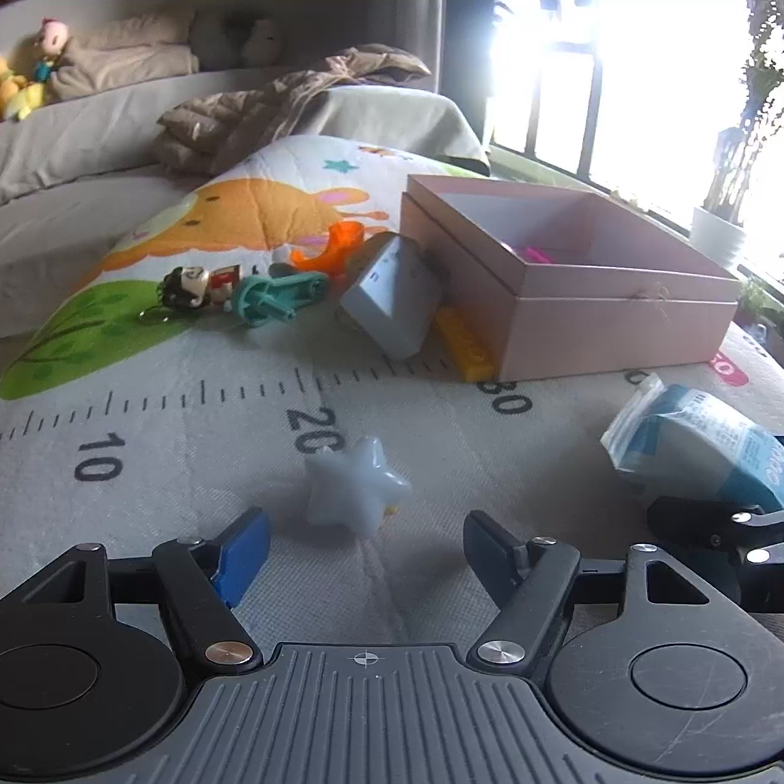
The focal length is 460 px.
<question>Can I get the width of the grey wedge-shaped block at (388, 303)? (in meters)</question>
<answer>Probably around 0.050 meters.</answer>
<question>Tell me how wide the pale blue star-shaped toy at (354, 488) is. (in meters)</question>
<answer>About 0.035 meters, judging by the image.</answer>
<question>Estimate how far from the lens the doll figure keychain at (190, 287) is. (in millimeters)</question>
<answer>The doll figure keychain at (190, 287) sits about 273 millimeters away.</answer>
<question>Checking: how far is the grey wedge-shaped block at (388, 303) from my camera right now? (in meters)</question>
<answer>It's roughly 0.238 meters from the lens.</answer>
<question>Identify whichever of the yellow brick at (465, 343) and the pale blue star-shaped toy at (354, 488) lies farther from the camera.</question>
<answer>The yellow brick sits farther back.</answer>
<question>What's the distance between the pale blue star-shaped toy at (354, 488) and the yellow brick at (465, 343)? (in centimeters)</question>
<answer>Straight line: 12.7 centimeters.</answer>
